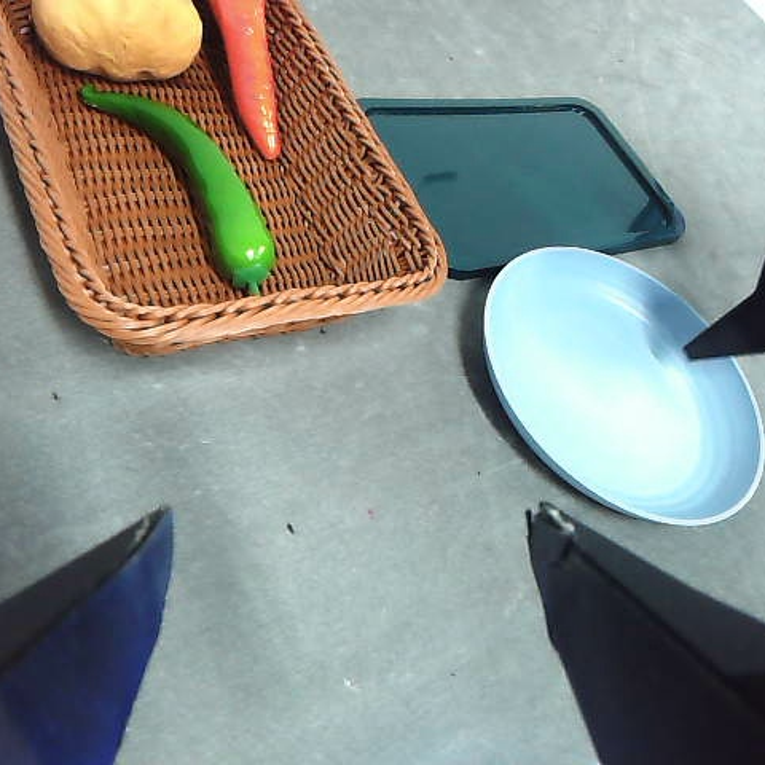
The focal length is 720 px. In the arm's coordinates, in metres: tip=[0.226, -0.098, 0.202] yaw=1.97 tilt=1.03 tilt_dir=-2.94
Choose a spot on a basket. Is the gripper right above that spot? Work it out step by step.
Basket: pixel (58, 239)
Where the gripper would land: (195, 741)
Offset right in the image ≈ -0.091 m
Offset up in the image ≈ 0.173 m
Image right, in the arm's axes = (cos(yaw), sin(yaw)) = (cos(1.97), sin(1.97)) = (-0.389, 0.921)
Image up, in the arm's axes = (-sin(yaw), cos(yaw)) = (-0.921, -0.389)
Move = offset right · image right + offset up · image up = -0.091 · (-0.389, 0.921) + 0.173 · (-0.921, -0.389) = (-0.124, -0.151) m
New position = tip + move = (0.226, -0.098) + (-0.124, -0.151) = (0.102, -0.249) m
Distance to move = √((-0.124)² + (-0.151)²) = 0.195 m
Lined up (within 0.02 m)? 0.195 ≥ 0.02, so no
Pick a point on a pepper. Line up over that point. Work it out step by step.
Pepper: pixel (231, 211)
Where the gripper would land: (195, 741)
Offset right in the image ≈ -0.021 m, ignoring height (the point only appears right of the landing spot because of the viewpoint)
Offset up in the image ≈ 0.240 m
Image right, in the arm's axes = (cos(yaw), sin(yaw)) = (cos(1.97), sin(1.97)) = (-0.389, 0.921)
Image up, in the arm's axes = (-sin(yaw), cos(yaw)) = (-0.921, -0.389)
Move = offset right · image right + offset up · image up = -0.021 · (-0.389, 0.921) + 0.240 · (-0.921, -0.389) = (-0.213, -0.113) m
New position = tip + move = (0.226, -0.098) + (-0.213, -0.113) = (0.013, -0.211) m
Distance to move = √((-0.213)² + (-0.113)²) = 0.241 m
Lined up before moving (within 0.02 m)? 0.241 ≥ 0.02, so no
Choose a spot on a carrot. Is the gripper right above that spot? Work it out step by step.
Carrot: pixel (251, 72)
Where the gripper would land: (195, 741)
Offset right in the image ≈ -0.023 m, ignoring height (the point only appears right of the landing spot because of the viewpoint)
Offset up in the image ≈ 0.356 m
Image right, in the arm's axes = (cos(yaw), sin(yaw)) = (cos(1.97), sin(1.97)) = (-0.389, 0.921)
Image up, in the arm's axes = (-sin(yaw), cos(yaw)) = (-0.921, -0.389)
Move = offset right · image right + offset up · image up = -0.023 · (-0.389, 0.921) + 0.356 · (-0.921, -0.389) = (-0.319, -0.160) m
New position = tip + move = (0.226, -0.098) + (-0.319, -0.160) = (-0.093, -0.258) m
Distance to move = √((-0.319)² + (-0.160)²) = 0.357 m
Lined up (within 0.02 m)? 0.357 ≥ 0.02, so no
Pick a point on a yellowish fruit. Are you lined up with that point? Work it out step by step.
Yellowish fruit: pixel (117, 29)
Where the gripper would land: (195, 741)
Offset right in the image ≈ -0.098 m
Offset up in the image ≈ 0.339 m
Image right, in the arm's axes = (cos(yaw), sin(yaw)) = (cos(1.97), sin(1.97)) = (-0.389, 0.921)
Image up, in the arm's axes = (-sin(yaw), cos(yaw)) = (-0.921, -0.389)
Move = offset right · image right + offset up · image up = -0.098 · (-0.389, 0.921) + 0.339 · (-0.921, -0.389) = (-0.274, -0.222) m
New position = tip + move = (0.226, -0.098) + (-0.274, -0.222) = (-0.048, -0.320) m
Distance to move = √((-0.274)² + (-0.222)²) = 0.353 m
Lined up (within 0.02 m)? 0.353 ≥ 0.02, so no
